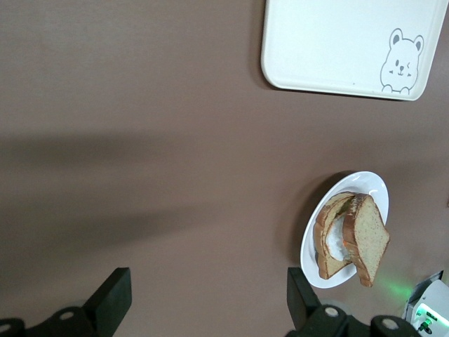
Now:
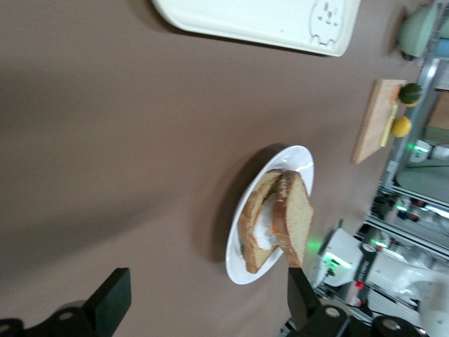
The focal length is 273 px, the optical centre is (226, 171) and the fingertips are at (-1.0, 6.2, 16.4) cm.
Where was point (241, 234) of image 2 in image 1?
[316, 242]
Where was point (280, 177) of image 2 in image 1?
[353, 197]
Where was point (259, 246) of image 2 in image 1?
[331, 254]
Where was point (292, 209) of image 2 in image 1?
[362, 224]
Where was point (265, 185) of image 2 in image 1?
[338, 202]
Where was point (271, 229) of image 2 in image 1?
[342, 241]
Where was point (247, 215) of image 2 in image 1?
[321, 224]
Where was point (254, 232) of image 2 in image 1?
[327, 240]
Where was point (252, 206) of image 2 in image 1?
[326, 216]
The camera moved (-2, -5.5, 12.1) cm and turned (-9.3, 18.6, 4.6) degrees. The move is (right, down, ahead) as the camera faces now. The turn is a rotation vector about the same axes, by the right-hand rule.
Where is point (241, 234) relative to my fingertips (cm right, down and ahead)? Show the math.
Match in image 1: (316, 242)
Lens distortion: small
Without the rotation = (316, 242) rotated by (9.3, -18.6, -4.6) degrees = (226, 190)
Disparity in y = 190 − 234 = -44 px
Pixels from centre = 190 − 171 = 19 px
Depth = (focal length × move down − pixels from centre × move ahead) ÷ disparity = (273 × (-5.5) − 19 × 12.1) ÷ (-44) = (-1501.5 − 229.9) ÷ (-44) = -1731.4 ÷ (-44) = 39.4 cm
Right of the camera = (x − centre x) × depth ÷ focal length = (241 − 226) × 39.4 ÷ 273 = 2.2 cm
Down from the camera = (y − centre y) × depth ÷ focal length = (234 − 171) × 39.4 ÷ 273 = 9.1 cm
Offset = (right, down, depth) − fingertips = (2.2, 9.1, 39.4) − (-1.0, 6.2, 16.4) = (3.2, 2.9, 23.0) cm
Would closing now pinch that exact spot? no
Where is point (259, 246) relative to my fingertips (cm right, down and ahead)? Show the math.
Match in image 1: (331, 254)
Lens distortion: small
Without the rotation = (331, 254) rotated by (9.3, -18.6, -4.6) degrees = (240, 199)
Disparity in y = 199 − 246 = -47 px
Pixels from centre = 199 − 171 = 28 px
Depth = (focal length × move down − pixels from centre × move ahead) ÷ disparity = (273 × (-5.5) − 28 × 12.1) ÷ (-47) = (-1501.5 − 338.8) ÷ (-47) = -1840.3 ÷ (-47) = 39.2 cm
Right of the camera = (x − centre x) × depth ÷ focal length = (259 − 226) × 39.2 ÷ 273 = 4.7 cm
Down from the camera = (y − centre y) × depth ÷ focal length = (246 − 171) × 39.2 ÷ 273 = 10.8 cm
Offset = (right, down, depth) − fingertips = (4.7, 10.8, 39.2) − (-1.0, 6.2, 16.4) = (5.7, 4.6, 22.8) cm
Would closing now pinch that exact spot? no
